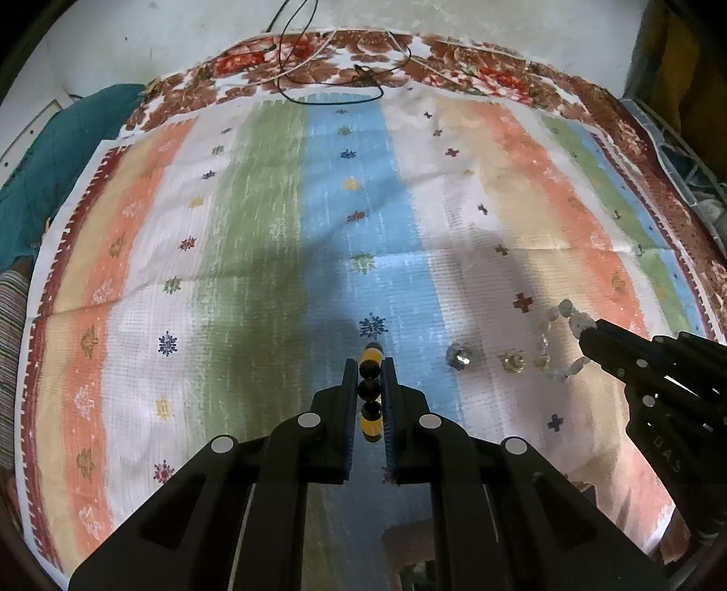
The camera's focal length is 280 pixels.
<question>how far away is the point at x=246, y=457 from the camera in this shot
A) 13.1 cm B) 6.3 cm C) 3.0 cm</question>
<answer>B)</answer>
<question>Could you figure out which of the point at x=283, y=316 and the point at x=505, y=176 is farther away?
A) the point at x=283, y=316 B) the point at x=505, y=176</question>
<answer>B)</answer>
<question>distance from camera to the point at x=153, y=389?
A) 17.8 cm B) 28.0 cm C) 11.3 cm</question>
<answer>A)</answer>
